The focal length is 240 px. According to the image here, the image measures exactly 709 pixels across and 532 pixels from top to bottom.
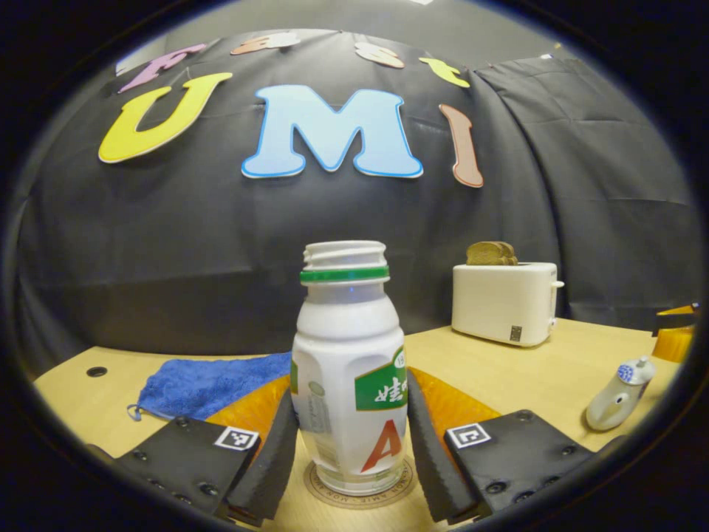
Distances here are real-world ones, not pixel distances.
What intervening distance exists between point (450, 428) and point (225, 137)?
55.1 centimetres

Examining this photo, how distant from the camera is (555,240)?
615 millimetres

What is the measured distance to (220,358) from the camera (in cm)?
37.5

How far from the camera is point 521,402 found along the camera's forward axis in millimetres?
194

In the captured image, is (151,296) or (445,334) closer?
(151,296)

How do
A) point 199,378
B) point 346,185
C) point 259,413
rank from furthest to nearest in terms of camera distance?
point 346,185, point 199,378, point 259,413

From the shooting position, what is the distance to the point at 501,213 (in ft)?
2.052

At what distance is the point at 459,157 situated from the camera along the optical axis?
557 millimetres

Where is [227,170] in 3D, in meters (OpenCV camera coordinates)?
(-0.238, -0.205, 0.367)

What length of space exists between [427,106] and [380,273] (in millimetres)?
699

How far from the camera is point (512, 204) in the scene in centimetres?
63.5

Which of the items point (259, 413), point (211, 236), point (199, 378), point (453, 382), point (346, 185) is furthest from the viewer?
point (346, 185)

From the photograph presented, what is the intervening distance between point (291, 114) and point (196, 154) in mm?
215

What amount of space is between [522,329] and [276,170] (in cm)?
56.2

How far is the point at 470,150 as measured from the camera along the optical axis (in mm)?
578

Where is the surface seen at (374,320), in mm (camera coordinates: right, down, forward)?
(7, 23, 89)

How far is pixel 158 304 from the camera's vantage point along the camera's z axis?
1.125 ft

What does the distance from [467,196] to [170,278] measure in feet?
2.352

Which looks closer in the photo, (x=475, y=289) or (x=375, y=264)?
(x=375, y=264)

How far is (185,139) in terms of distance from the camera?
32.8cm

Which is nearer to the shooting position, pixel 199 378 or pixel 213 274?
pixel 199 378

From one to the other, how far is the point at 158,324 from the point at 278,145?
0.471 m

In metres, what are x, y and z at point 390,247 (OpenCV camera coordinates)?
(0.072, -0.043, 0.476)
